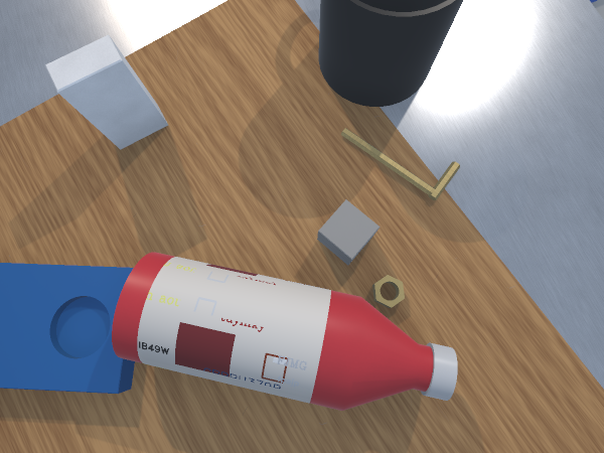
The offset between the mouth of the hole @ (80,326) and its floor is 0.007m.
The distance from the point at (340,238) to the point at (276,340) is 0.083m.
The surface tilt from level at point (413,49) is 90 degrees.
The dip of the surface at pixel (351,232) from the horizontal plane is 0 degrees.
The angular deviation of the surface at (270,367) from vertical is 61 degrees.
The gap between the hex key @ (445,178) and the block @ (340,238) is 0.047m.
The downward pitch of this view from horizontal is 77 degrees.
